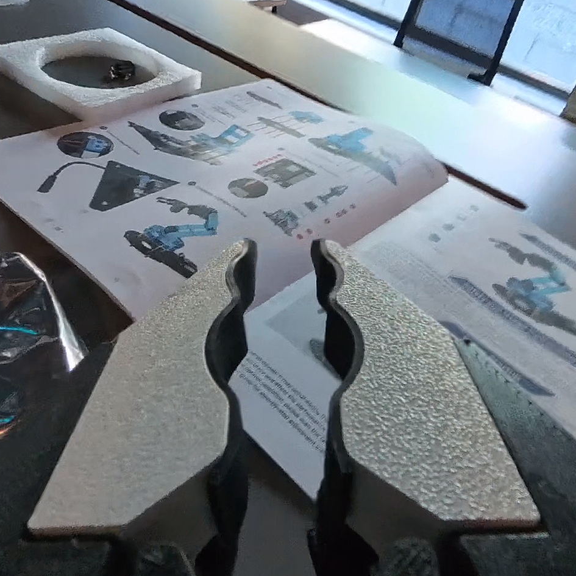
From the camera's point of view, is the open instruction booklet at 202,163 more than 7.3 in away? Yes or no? yes
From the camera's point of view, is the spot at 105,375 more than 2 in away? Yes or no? yes
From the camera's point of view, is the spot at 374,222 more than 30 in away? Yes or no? no
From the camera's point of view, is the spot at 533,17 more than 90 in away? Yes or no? yes
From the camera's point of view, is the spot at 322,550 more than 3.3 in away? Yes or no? yes
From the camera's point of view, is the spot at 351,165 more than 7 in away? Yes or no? yes
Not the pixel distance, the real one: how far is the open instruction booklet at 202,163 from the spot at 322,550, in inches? 9.8
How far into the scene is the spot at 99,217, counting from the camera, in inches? 10.8
